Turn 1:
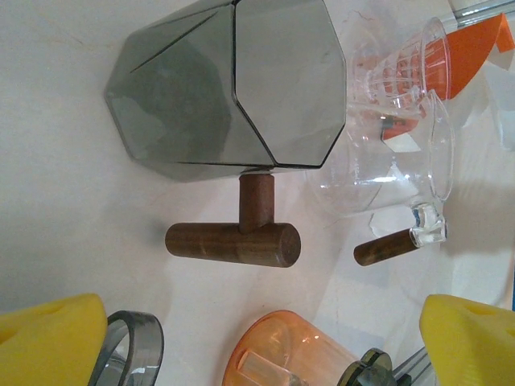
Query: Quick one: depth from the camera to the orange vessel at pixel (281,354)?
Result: Its depth is about 28 centimetres.
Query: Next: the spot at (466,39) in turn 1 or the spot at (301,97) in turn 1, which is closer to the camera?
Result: The spot at (301,97) in turn 1 is closer.
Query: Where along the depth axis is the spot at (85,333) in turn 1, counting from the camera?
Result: Roughly 9 centimetres.
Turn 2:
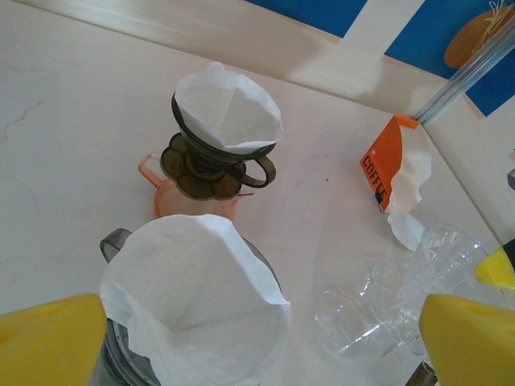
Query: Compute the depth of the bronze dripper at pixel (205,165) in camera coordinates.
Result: About 31 centimetres.
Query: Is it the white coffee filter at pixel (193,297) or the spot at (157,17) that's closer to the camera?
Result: It's the white coffee filter at pixel (193,297).
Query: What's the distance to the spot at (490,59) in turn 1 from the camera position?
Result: About 36 centimetres from the camera.
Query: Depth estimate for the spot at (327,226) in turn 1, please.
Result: 34 centimetres.
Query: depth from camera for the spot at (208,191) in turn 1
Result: Estimated at 22 centimetres.
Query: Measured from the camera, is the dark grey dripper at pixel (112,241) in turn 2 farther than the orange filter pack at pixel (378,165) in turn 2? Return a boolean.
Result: False
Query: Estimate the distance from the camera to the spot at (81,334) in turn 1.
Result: Around 8 centimetres.
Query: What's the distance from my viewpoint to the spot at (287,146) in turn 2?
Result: It's 59 centimetres away.
